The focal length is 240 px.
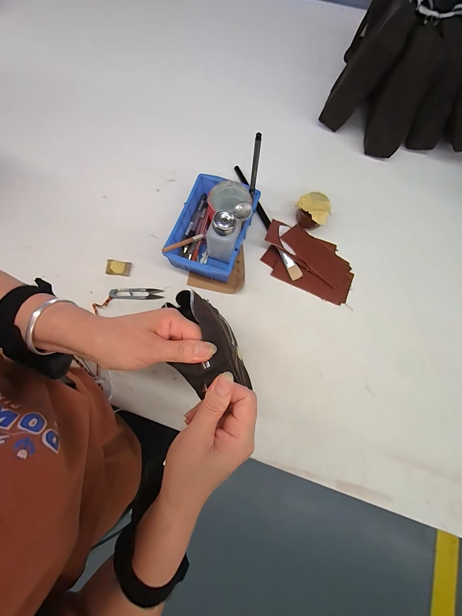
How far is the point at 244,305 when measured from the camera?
0.49 meters

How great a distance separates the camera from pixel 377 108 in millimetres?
517

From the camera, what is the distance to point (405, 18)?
0.43m

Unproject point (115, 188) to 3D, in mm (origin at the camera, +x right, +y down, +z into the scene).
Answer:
(-265, -274, 561)

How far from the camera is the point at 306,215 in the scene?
0.49 m

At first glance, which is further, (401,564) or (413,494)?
(401,564)

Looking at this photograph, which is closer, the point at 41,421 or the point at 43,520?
the point at 43,520

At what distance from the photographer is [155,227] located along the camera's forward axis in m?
0.54

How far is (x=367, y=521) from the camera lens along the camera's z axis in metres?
1.25

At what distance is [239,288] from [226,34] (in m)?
0.97

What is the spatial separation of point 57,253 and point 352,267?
611mm

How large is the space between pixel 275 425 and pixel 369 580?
1.30 m

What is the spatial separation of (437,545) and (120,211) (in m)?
1.77

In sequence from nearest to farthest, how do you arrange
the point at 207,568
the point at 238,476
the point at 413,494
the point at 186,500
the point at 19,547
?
the point at 19,547
the point at 186,500
the point at 413,494
the point at 207,568
the point at 238,476

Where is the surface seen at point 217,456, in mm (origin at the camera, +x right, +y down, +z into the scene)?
(-11, 121, 199)

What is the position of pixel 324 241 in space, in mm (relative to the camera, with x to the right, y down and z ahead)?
(200, -142, 523)

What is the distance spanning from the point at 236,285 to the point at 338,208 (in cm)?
29.9

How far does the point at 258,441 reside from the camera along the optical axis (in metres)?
0.41

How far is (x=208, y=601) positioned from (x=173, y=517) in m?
1.69

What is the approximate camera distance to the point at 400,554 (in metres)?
1.09

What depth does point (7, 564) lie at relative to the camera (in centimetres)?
14.5

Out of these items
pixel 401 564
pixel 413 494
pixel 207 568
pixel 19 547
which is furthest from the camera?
pixel 207 568
